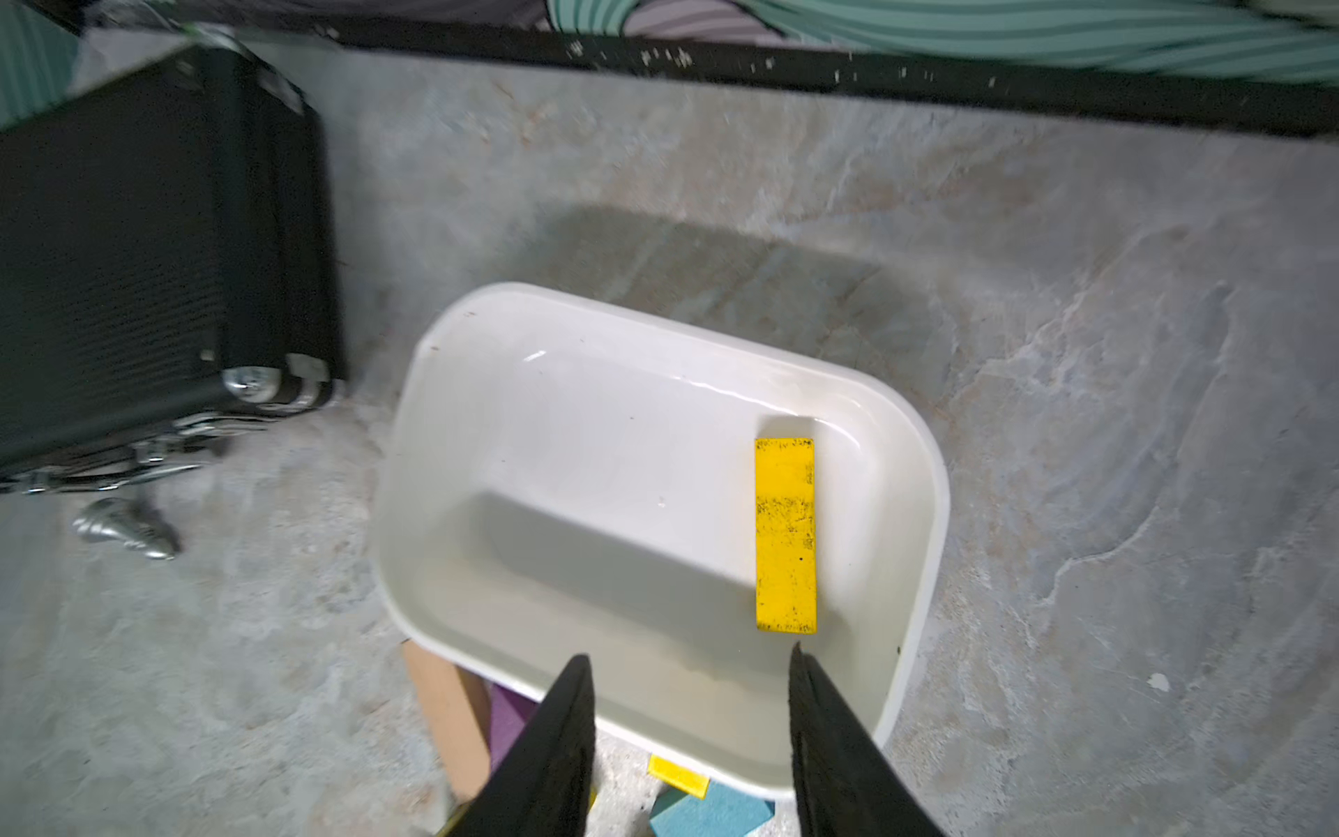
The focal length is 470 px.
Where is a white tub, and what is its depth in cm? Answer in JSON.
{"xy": [616, 472], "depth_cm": 27.2}
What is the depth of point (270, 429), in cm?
32.0
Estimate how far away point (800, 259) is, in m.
0.27
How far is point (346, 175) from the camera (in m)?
0.33
